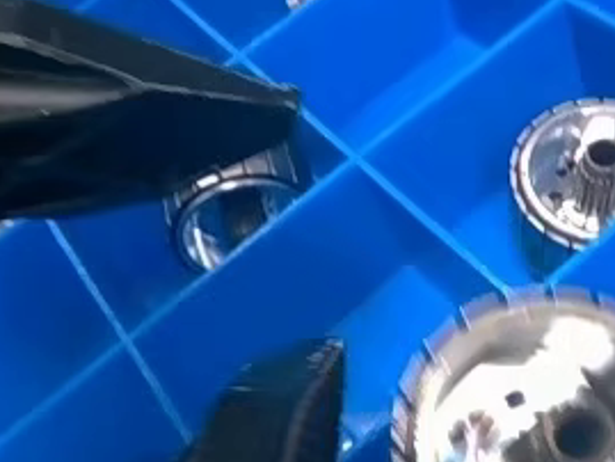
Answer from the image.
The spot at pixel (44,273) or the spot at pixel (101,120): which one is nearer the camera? Comparing the spot at pixel (44,273) and the spot at pixel (101,120), the smaller distance from the camera belongs to the spot at pixel (101,120).
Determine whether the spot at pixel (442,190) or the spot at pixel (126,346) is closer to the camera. Looking at the spot at pixel (442,190) and the spot at pixel (126,346), what sits nearer the lens is the spot at pixel (126,346).
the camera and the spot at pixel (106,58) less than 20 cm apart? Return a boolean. True
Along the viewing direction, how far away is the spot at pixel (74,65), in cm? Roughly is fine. Seen from the camera, the spot at pixel (74,65) lies at a depth of 10 cm.
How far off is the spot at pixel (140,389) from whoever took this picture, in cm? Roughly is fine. The spot at pixel (140,389) has a depth from the camera of 17 cm.
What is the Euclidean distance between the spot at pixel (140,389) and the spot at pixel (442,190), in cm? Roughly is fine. The real-world distance between the spot at pixel (140,389) and the spot at pixel (442,190) is approximately 7 cm.
